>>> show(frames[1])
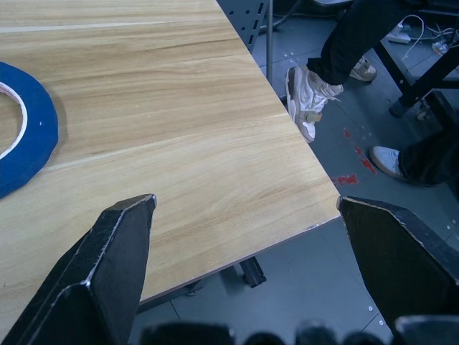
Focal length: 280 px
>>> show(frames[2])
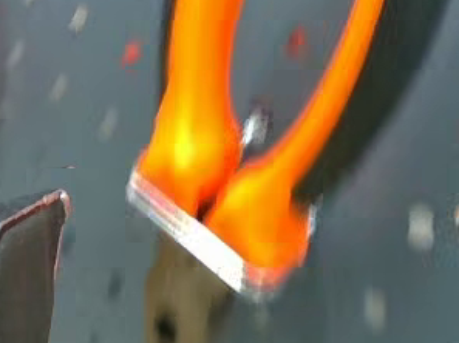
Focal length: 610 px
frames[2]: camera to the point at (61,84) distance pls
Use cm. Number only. 18.6
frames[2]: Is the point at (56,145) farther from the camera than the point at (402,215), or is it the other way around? point at (56,145)
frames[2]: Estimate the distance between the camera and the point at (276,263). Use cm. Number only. 12.4
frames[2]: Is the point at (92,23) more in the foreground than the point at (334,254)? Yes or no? No.
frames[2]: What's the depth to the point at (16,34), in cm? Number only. 19.4
